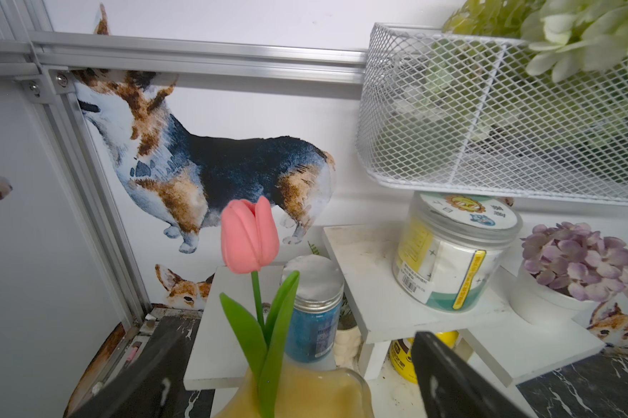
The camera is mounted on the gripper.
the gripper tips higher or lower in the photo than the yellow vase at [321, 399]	Higher.
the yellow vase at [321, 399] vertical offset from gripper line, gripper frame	4.3 inches down.
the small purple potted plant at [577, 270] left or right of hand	Right.
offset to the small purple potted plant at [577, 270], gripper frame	11.4 inches to the right, 3.1 inches down and 5.3 inches forward.
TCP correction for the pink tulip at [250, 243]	1.2 inches to the left and 0.2 inches up.
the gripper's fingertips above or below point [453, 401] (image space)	Above.
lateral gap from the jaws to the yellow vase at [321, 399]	0.6 inches to the right.
